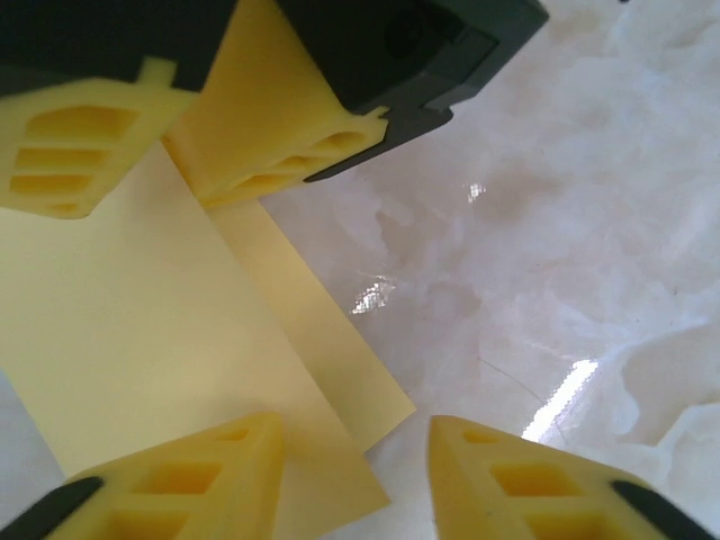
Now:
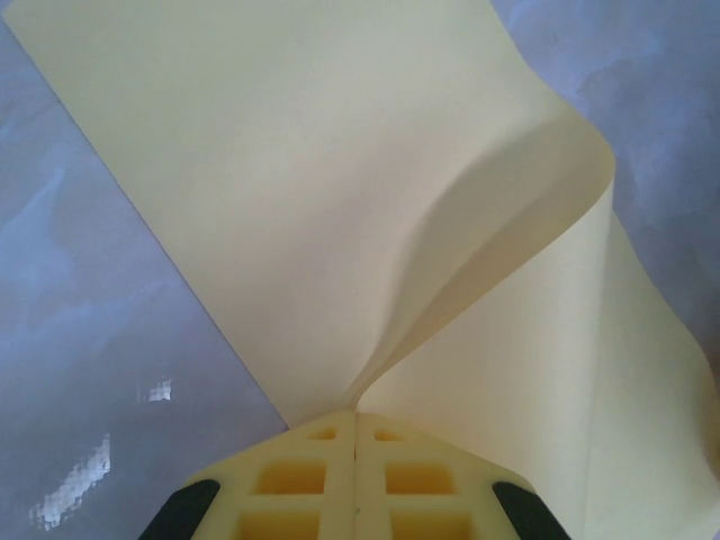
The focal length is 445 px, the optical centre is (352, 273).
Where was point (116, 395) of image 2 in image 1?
out of view
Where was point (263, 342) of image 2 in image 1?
out of view
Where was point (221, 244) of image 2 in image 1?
out of view
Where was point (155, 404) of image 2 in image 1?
out of view
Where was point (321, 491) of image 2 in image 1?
on the gripper
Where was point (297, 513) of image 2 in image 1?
on the gripper
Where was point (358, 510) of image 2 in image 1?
on the gripper
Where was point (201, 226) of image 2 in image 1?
out of view
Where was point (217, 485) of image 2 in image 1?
on the gripper
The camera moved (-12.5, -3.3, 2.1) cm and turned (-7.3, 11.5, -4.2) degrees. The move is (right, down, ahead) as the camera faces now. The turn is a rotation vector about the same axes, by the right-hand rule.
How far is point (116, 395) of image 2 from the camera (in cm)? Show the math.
In image 1: out of view, so can't triangulate
Estimated depth ≈ 8.5 cm
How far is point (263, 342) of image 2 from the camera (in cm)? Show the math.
In image 1: out of view, so can't triangulate
Estimated depth ≈ 9.2 cm
